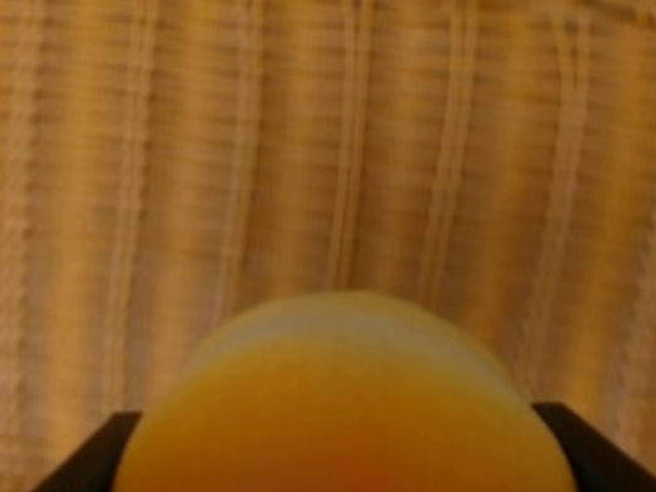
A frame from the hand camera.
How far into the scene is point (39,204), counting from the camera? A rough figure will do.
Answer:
Looks like 19 centimeters.
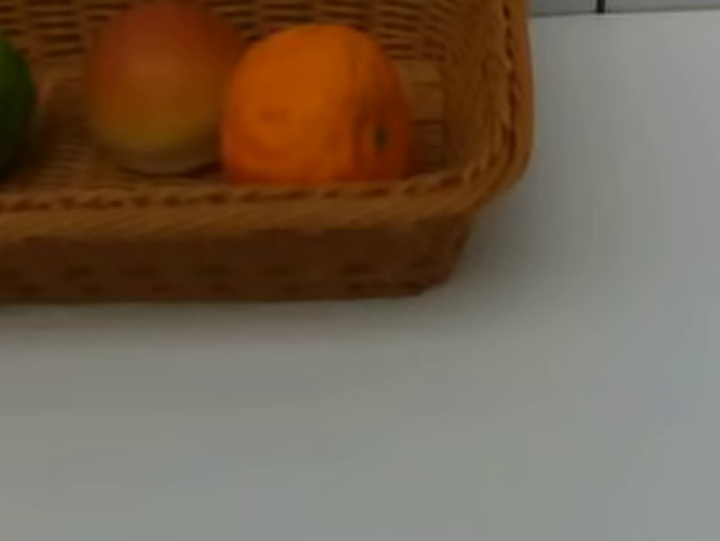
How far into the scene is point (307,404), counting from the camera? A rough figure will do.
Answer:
Looks like 54 centimeters.
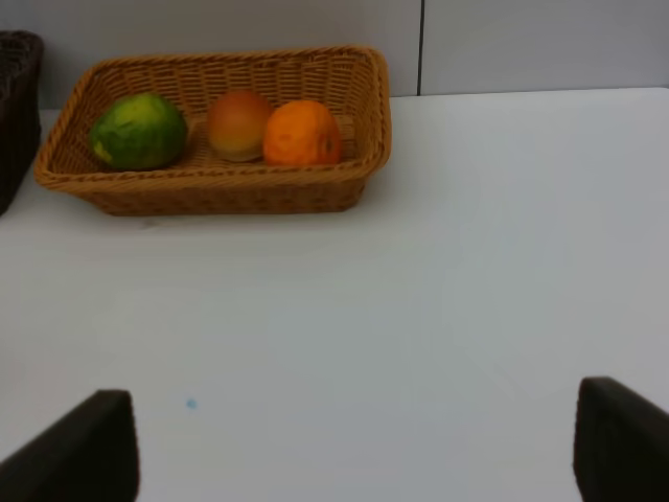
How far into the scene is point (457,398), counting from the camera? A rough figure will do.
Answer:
Looks like 43 centimeters.
